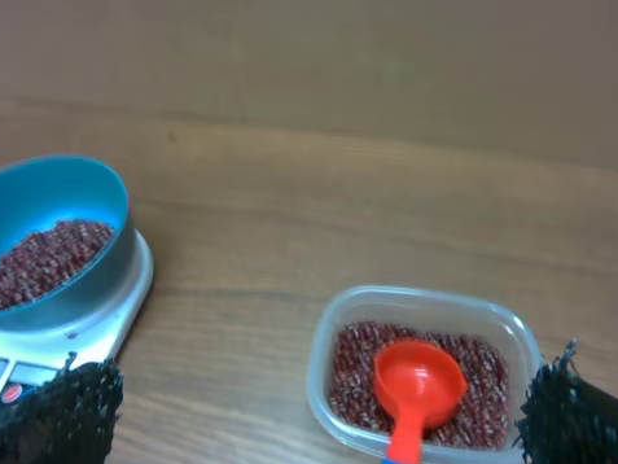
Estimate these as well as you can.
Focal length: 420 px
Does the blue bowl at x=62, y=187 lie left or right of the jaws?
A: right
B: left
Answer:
B
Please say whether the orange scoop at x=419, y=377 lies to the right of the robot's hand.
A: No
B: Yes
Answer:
B
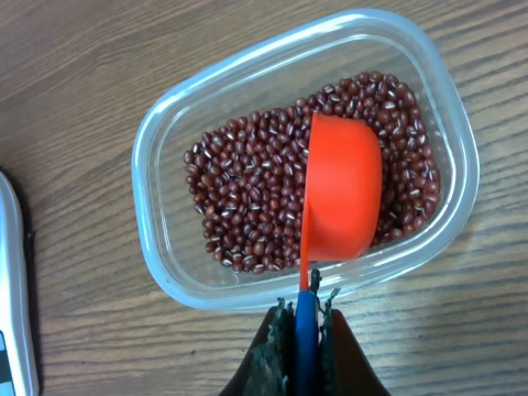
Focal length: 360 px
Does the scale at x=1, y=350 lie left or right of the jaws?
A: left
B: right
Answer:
A
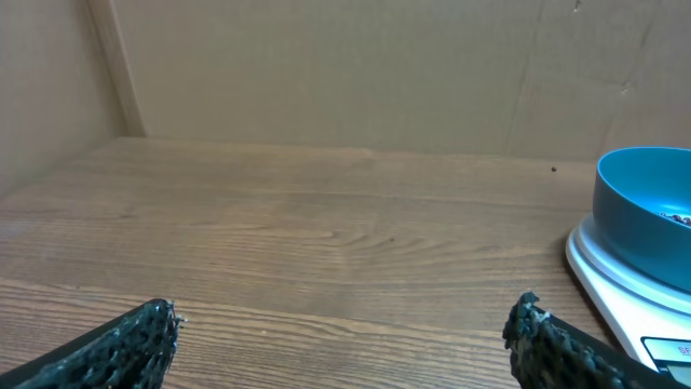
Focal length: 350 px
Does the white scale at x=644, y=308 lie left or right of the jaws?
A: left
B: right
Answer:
B
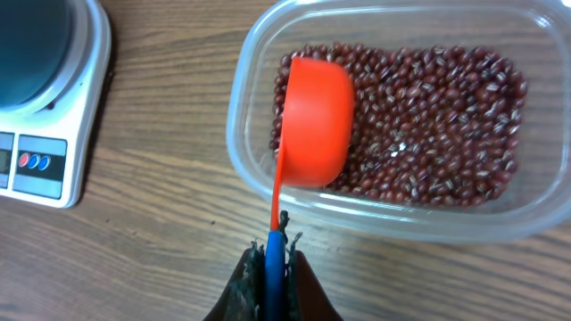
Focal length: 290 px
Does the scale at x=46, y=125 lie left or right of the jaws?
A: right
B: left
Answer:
B
